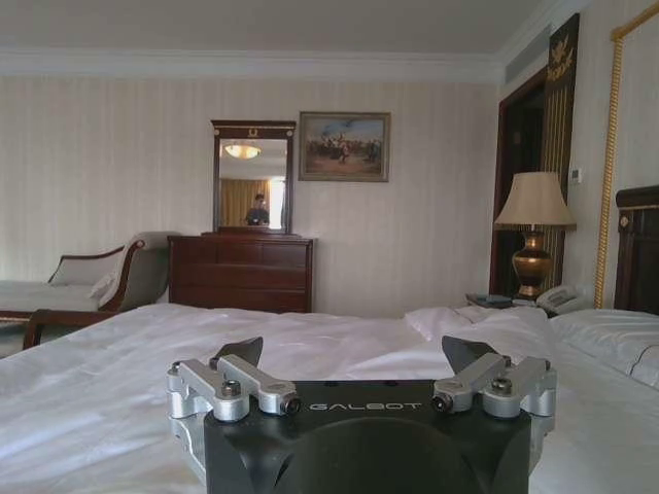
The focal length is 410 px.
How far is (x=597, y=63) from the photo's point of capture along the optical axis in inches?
84.43

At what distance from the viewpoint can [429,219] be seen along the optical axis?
11.919ft

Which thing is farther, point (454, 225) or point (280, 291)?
point (454, 225)

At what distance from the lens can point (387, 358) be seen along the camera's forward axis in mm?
700

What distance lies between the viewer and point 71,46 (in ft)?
11.551

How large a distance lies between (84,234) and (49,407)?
3.448 m

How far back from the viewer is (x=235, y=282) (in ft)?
10.593

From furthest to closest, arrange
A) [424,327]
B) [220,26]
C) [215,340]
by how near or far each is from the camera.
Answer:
[220,26], [424,327], [215,340]

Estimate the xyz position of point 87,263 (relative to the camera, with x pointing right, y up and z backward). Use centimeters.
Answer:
(-219.7, -10.3, -362.4)

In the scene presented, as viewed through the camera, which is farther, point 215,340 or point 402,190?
point 402,190

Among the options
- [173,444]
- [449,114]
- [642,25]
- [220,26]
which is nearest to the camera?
[173,444]

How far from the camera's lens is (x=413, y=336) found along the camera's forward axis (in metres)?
1.391

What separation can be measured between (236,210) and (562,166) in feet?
8.397

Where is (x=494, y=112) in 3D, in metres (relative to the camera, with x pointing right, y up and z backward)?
(1.438, 1.233, -3.557)

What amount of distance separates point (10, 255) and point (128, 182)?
4.352 ft

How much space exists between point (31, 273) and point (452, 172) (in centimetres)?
399.4

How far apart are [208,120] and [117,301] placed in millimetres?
1739

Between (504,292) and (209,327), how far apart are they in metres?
2.855

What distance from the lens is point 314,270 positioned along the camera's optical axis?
12.079 feet

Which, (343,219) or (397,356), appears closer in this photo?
(397,356)

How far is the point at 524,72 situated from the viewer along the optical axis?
304.3 centimetres

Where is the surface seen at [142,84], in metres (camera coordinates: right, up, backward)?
(-1.701, 1.513, -3.631)

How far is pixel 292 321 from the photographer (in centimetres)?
153.6
